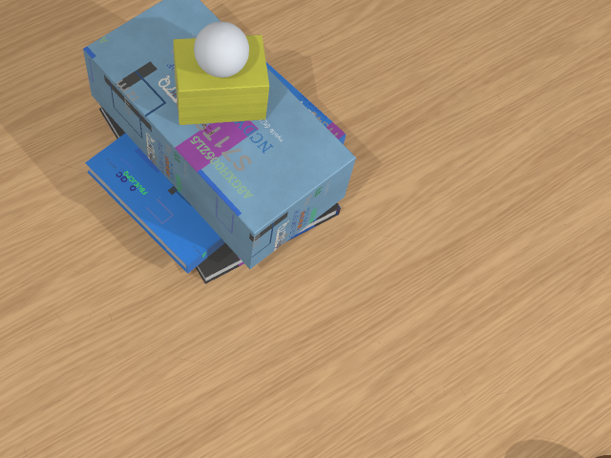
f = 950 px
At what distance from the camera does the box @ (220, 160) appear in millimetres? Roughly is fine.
777mm
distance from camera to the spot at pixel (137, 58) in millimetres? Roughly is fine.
811mm
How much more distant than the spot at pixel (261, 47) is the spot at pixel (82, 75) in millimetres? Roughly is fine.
158mm
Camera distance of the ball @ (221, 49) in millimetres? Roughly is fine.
715mm
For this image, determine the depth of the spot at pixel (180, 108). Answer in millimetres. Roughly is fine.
763mm
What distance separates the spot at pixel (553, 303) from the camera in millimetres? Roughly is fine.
870mm
